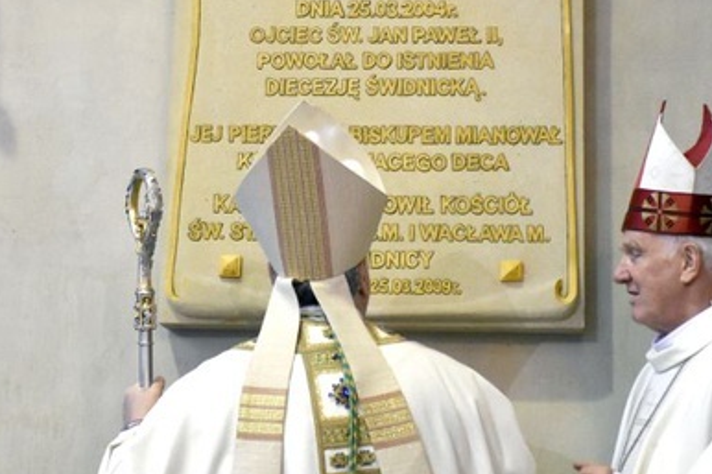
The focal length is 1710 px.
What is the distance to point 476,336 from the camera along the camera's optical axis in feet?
16.7

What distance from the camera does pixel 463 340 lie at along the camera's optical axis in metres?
5.09

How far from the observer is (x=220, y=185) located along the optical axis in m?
5.15

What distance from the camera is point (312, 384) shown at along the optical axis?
156 inches

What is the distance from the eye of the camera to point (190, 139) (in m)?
5.18

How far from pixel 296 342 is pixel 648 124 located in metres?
1.67

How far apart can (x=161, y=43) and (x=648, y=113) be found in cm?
153

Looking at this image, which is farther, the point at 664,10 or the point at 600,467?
the point at 664,10

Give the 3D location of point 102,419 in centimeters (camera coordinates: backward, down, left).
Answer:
(-515, 55, 76)

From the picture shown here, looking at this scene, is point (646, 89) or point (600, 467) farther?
point (646, 89)

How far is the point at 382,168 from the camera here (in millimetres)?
5121

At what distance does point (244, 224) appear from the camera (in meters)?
5.10

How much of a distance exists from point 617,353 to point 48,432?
1707mm

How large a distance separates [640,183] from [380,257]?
871 millimetres

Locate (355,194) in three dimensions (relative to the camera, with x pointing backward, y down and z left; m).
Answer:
(-4.01, -0.10, 0.00)

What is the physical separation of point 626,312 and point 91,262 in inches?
63.9

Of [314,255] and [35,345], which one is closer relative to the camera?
[314,255]

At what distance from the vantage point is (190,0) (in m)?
5.28

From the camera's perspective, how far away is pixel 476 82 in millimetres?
5149

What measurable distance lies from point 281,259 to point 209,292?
1.04 m

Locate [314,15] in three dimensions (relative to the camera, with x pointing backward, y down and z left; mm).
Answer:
(-5251, -680, 127)
